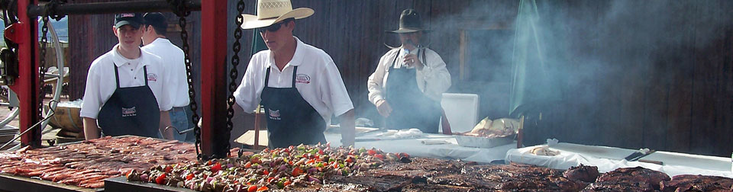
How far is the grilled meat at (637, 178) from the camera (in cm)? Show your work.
Edges: (596, 181), (670, 177)
True span ≈ 36.9 cm
Apparent span = √((670 − 596)² + (181 − 177)²) = 74 px
Focal length ≈ 580 px
Distance from the camera = focal length × true span ÷ apparent span = 580 × 36.9 ÷ 74 = 289.2 cm
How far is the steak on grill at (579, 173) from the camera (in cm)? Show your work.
Edges: (564, 171), (598, 176)
True span ≈ 17.8 cm
Apparent span = √((598 − 564)² + (176 − 171)²) = 34 px
Distance from the camera = focal length × true span ÷ apparent span = 580 × 17.8 ÷ 34 = 303.6 cm
